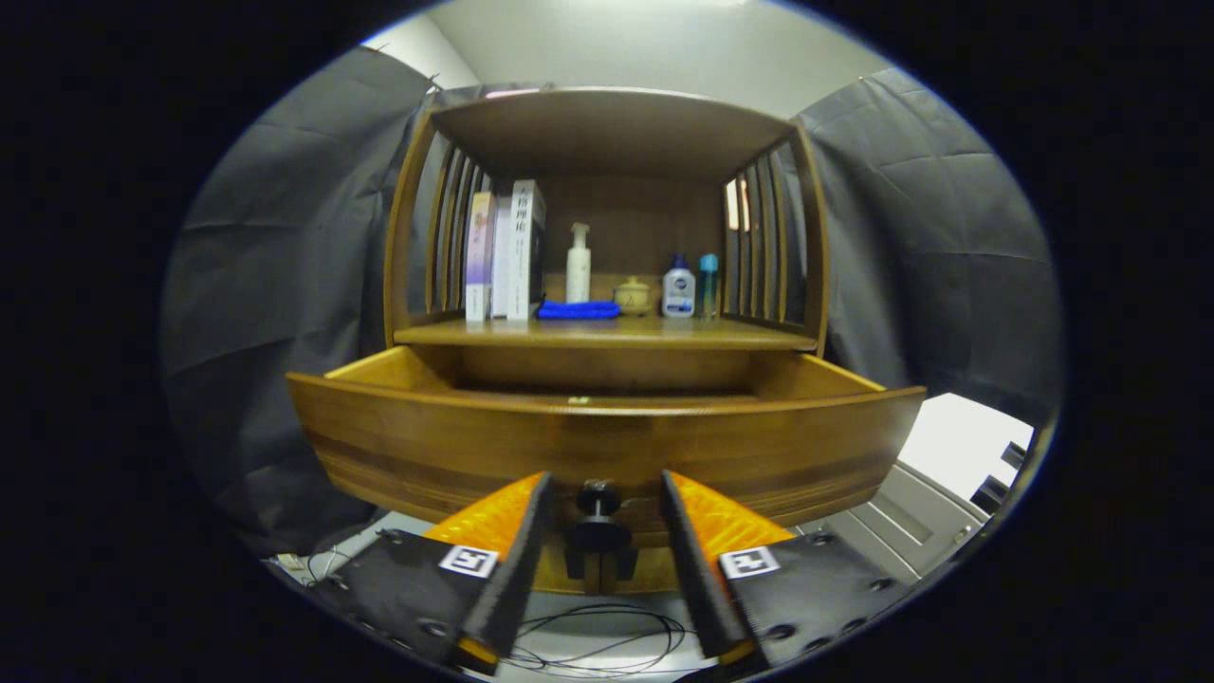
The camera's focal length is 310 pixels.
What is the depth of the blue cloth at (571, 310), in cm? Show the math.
True span ≈ 13.5 cm
Edges: (538, 310), (620, 310)
Apparent span = 620 - 538 = 82 px
Depth = focal length * true span / apparent span = 310 * 13.5 / 82 = 51.0 cm
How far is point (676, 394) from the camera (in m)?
0.486
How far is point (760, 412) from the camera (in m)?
0.153
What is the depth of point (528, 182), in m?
0.428
